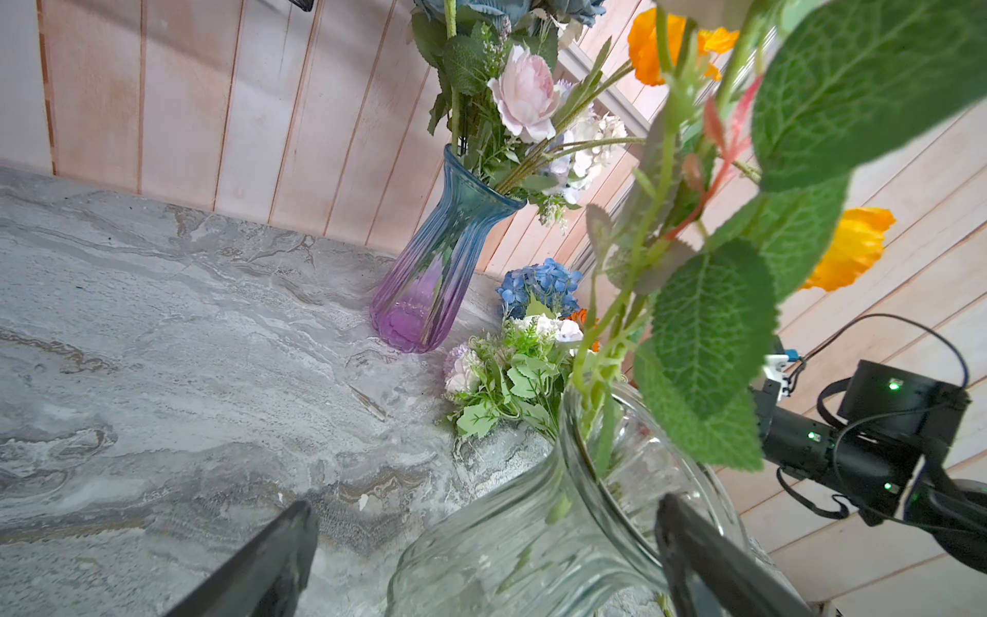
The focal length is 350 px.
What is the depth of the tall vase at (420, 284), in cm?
38.9
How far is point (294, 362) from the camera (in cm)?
34.1
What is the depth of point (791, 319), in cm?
59.2
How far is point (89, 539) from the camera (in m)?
0.19
